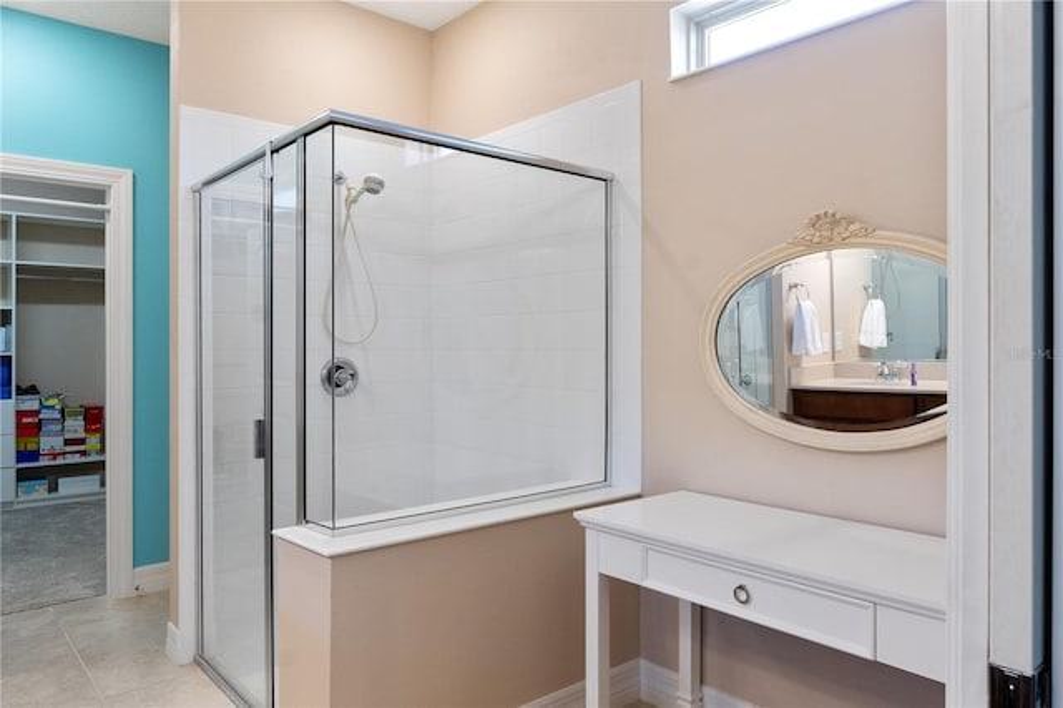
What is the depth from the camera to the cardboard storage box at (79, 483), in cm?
577.0
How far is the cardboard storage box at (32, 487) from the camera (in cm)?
555.1
